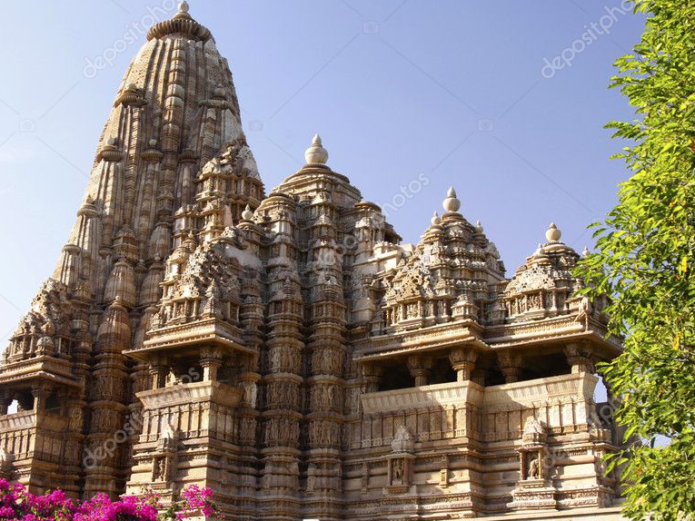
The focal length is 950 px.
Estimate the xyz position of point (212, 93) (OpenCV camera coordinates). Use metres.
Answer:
(-6.39, -7.87, 44.57)

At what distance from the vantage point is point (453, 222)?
33507 millimetres

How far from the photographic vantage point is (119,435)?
35.6m

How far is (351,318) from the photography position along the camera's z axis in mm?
32274

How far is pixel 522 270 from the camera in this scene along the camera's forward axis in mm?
29798

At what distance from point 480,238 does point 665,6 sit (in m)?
19.6

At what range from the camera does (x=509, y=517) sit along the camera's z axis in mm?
18421

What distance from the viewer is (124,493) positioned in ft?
110

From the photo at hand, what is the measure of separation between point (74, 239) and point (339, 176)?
1231 centimetres

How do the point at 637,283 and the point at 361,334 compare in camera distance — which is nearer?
the point at 637,283

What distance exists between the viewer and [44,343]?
3529cm

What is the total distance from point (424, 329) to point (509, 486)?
5299mm

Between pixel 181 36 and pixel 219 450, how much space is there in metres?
25.0

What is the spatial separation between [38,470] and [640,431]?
2664cm

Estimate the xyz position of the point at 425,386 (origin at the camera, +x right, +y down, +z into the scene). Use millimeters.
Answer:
(2381, 3839, 28873)

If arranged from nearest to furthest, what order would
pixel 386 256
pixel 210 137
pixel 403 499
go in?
pixel 403 499 → pixel 386 256 → pixel 210 137

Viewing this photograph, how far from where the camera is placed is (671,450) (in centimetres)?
1235

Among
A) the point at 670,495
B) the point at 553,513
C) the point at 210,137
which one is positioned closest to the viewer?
the point at 670,495

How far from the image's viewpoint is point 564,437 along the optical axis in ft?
87.9

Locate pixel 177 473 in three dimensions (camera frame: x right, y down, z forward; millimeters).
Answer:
(-5131, 6435, 28356)

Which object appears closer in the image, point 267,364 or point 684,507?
point 684,507

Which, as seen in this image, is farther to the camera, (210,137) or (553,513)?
(210,137)

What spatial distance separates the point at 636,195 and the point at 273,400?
61.3ft
